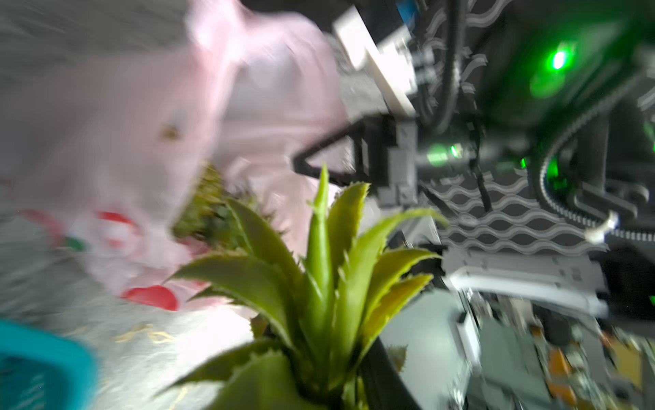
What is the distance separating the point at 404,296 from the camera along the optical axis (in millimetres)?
87

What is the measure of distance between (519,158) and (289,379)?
0.223m

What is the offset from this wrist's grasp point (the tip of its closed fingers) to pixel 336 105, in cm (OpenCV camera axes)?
(1.3, -12.8, 12.0)

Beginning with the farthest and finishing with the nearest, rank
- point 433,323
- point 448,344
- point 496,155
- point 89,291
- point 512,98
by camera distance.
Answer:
point 448,344 > point 433,323 > point 89,291 > point 496,155 > point 512,98

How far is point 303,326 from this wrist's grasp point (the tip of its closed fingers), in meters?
0.025

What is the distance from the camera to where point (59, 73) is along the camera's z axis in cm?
23.9

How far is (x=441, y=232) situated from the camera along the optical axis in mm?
766

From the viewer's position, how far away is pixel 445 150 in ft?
0.621

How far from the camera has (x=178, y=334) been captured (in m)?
0.279

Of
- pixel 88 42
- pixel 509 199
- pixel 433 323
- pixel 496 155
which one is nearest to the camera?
pixel 496 155

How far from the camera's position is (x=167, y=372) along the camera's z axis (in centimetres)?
26.8

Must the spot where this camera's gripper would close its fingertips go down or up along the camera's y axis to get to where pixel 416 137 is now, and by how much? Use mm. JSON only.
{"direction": "up", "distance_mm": 92}

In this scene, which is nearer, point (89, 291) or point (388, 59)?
point (388, 59)

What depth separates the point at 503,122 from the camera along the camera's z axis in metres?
0.183

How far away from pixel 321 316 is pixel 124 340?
0.299 metres

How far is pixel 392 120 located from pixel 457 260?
36.1cm

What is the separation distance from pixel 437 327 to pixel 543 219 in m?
0.391

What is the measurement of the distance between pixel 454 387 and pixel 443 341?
0.147 metres

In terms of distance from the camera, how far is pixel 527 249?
61.5cm

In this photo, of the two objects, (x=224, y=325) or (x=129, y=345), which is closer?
(x=129, y=345)

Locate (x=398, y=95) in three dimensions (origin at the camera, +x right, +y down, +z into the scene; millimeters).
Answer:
(61, -74, 184)

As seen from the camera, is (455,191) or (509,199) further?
(455,191)

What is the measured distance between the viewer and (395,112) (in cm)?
18.7

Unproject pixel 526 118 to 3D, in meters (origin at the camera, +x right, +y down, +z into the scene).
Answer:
(0.153, -0.053, 0.171)

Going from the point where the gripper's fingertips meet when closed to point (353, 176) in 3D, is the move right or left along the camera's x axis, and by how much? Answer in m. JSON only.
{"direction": "right", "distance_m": 0.029}

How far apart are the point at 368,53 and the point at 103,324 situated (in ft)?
1.163

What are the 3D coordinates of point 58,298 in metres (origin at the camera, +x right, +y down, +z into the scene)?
(-0.255, 0.095, 0.222)
